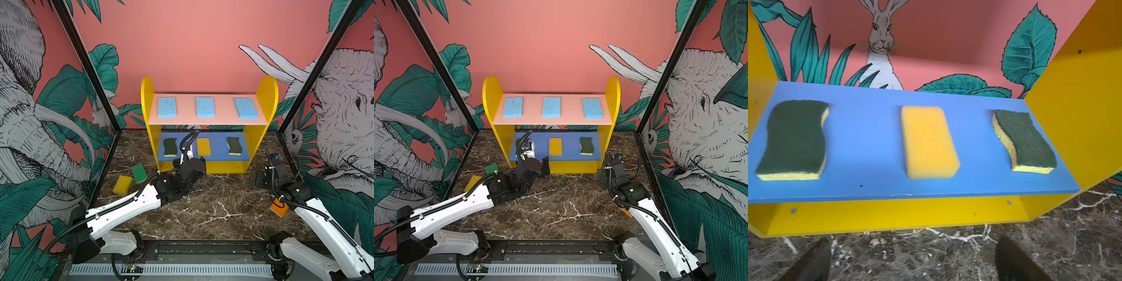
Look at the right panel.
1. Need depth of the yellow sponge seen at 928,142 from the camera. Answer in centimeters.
28.8 cm
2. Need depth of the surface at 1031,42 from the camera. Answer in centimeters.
59.5 cm
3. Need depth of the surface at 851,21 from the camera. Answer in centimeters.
44.9 cm
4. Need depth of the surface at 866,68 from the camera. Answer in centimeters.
54.4 cm
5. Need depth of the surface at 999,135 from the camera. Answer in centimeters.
36.7 cm
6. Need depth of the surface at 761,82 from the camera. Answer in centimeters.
26.3 cm
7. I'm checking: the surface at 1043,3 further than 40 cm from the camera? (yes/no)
yes
